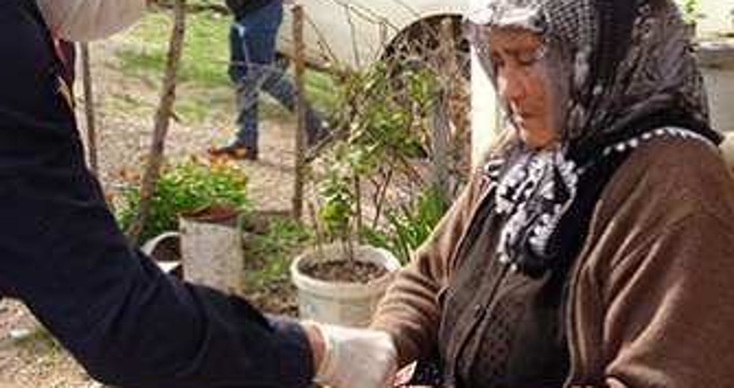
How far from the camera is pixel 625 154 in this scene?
192cm

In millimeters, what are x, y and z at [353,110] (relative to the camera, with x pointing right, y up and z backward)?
(-51, 332, -4506)

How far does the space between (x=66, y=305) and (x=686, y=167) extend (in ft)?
3.30

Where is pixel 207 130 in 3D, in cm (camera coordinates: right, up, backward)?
(-116, 46, -827)

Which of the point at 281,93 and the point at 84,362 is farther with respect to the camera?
the point at 281,93

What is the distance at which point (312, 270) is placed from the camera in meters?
3.93

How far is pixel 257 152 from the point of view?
7.21m

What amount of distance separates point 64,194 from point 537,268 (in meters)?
0.91

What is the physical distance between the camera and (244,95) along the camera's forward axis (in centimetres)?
699

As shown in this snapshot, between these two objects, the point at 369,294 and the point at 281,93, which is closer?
the point at 369,294

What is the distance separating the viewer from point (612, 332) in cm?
182

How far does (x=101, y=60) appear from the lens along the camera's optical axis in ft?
32.8

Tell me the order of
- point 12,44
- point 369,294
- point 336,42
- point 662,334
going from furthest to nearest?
1. point 336,42
2. point 369,294
3. point 662,334
4. point 12,44

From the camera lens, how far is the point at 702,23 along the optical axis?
7192mm

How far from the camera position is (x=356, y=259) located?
3.96m

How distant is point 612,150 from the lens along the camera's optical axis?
6.37 ft

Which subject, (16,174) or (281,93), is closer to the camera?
(16,174)

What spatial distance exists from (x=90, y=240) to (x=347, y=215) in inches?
98.3

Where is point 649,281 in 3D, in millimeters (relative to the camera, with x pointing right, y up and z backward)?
(447, -138, -1770)

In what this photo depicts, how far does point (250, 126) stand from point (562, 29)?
523 centimetres

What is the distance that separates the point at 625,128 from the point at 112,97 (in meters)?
7.40

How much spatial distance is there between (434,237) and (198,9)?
10000 mm

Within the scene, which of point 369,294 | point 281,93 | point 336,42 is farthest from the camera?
point 336,42
